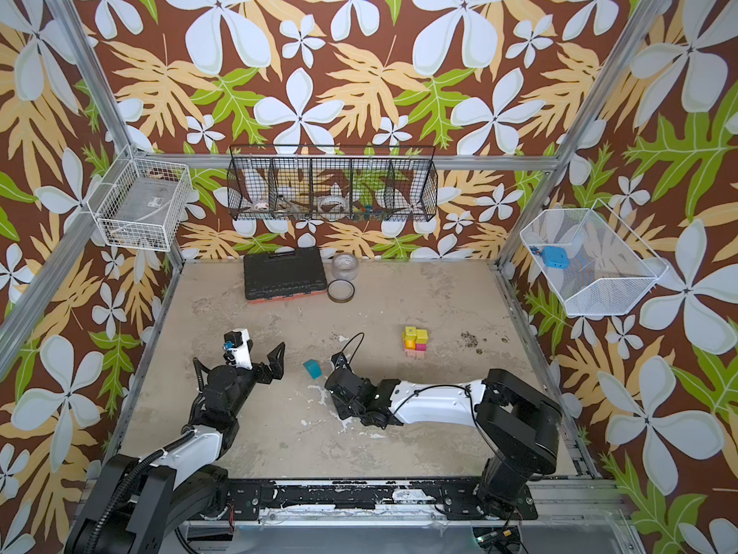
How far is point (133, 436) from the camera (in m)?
0.87
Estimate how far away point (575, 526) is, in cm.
73.0
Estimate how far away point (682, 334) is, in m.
0.62
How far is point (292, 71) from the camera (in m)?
0.79
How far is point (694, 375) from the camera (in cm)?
60.1
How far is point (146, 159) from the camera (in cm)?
92.3
